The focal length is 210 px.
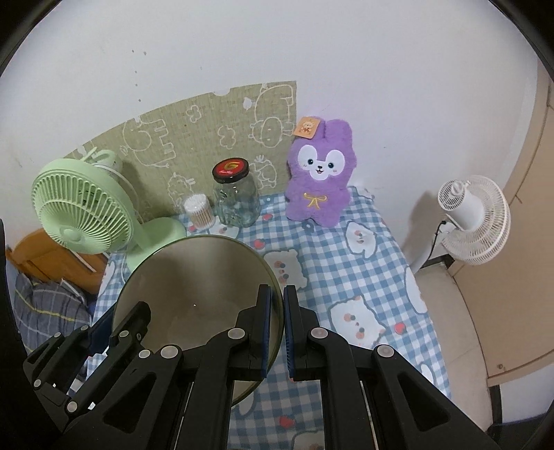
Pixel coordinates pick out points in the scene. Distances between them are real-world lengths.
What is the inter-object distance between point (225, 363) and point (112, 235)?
0.317m

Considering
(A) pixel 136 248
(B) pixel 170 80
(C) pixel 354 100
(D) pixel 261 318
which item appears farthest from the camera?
(A) pixel 136 248

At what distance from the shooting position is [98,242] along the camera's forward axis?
0.835ft

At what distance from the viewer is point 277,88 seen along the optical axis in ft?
1.085

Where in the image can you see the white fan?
(473,218)

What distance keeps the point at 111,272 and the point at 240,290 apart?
19.01 inches

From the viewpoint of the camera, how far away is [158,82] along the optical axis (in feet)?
0.893

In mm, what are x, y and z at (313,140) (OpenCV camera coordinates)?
(72, -187, 373)

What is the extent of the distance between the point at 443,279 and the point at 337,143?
1.273m

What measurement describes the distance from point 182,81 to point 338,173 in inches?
13.65

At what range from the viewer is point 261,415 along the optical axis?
0.238 meters

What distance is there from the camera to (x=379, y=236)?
409 mm

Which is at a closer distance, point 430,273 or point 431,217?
point 431,217

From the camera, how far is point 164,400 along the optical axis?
42 millimetres

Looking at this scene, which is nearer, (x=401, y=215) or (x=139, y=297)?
(x=139, y=297)

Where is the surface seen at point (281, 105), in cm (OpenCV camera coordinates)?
(1.1, -25.9, 36.0)

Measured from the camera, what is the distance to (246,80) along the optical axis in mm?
311

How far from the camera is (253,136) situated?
40.4 cm
